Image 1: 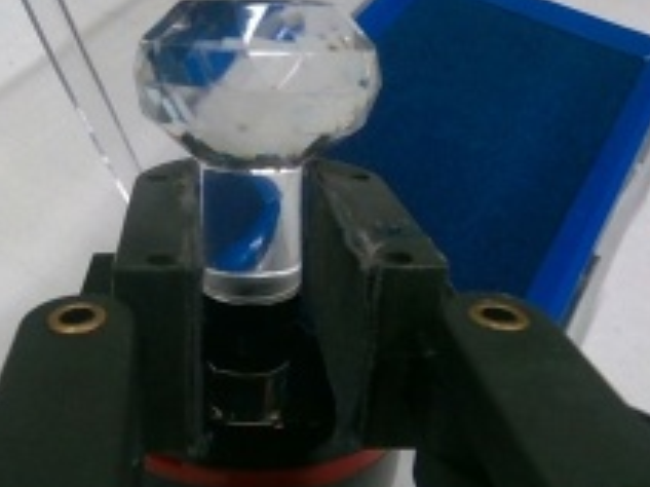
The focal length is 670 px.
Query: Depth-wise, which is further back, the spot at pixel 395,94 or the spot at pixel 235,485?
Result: The spot at pixel 395,94.
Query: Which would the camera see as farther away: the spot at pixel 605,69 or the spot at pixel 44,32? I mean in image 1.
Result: The spot at pixel 605,69.
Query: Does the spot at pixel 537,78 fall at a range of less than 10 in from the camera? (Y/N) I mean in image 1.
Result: Y.
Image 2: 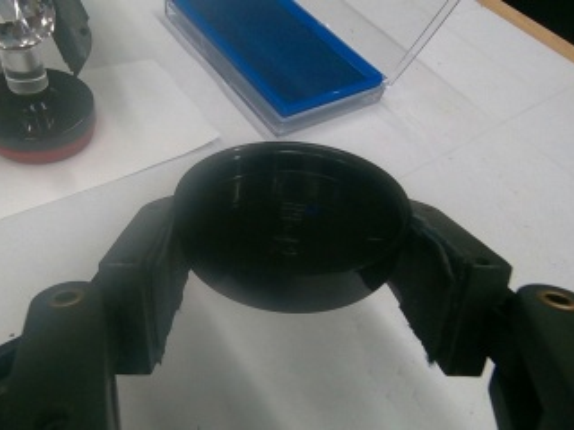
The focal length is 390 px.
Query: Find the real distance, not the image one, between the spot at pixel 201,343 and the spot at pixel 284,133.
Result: 4.9 in.
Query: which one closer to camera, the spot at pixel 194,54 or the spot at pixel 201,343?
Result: The spot at pixel 201,343.
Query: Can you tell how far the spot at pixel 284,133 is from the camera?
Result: 8.6 in.
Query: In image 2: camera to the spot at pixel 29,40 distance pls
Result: 5.5 in.
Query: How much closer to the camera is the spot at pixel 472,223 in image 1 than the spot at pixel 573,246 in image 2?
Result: 2.7 in.
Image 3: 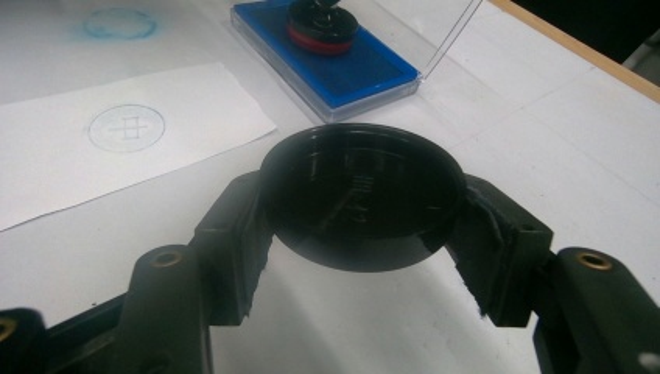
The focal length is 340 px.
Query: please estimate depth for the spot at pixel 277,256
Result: 6.3 in.
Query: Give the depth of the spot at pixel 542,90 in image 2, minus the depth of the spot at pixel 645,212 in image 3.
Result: 4.1 in.
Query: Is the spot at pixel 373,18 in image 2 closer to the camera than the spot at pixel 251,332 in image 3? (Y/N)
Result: N.
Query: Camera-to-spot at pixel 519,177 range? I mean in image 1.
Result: 6.6 in.
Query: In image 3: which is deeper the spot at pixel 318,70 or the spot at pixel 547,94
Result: The spot at pixel 547,94.
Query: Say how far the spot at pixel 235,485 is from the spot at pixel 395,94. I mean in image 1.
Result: 4.6 in.
